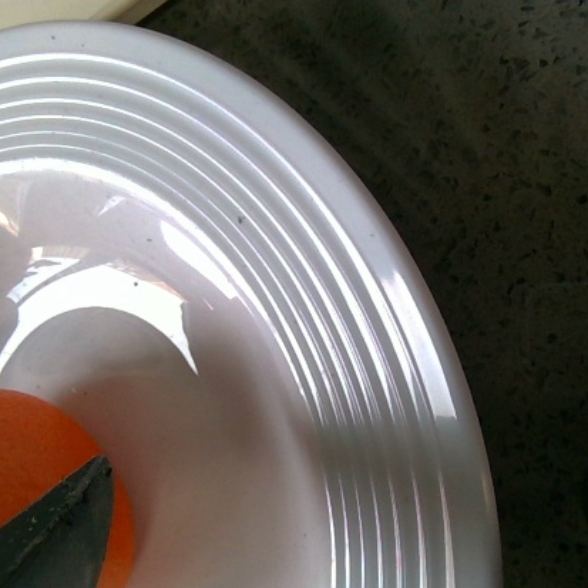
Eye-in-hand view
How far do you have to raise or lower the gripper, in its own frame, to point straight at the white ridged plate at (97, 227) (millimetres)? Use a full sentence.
The gripper's vertical error to the white ridged plate at (97, 227), expressed in its own frame, is 28 mm up.
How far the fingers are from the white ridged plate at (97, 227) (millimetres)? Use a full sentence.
The Euclidean distance from the gripper fingertips to the white ridged plate at (97, 227) is 83 mm.
